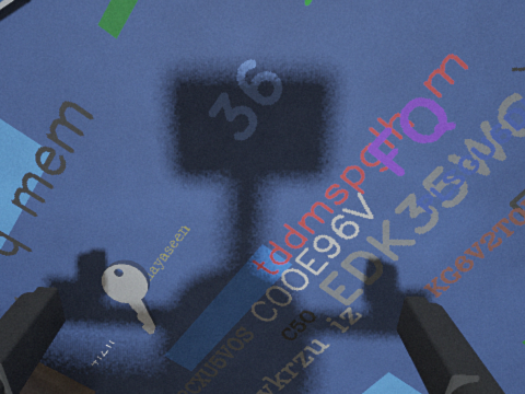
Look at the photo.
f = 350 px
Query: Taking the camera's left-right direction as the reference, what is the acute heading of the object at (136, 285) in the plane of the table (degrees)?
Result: Roughly 55 degrees
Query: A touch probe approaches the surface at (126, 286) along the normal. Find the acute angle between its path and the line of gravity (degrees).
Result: Roughly 0 degrees
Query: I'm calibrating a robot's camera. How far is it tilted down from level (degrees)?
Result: Roughly 69 degrees
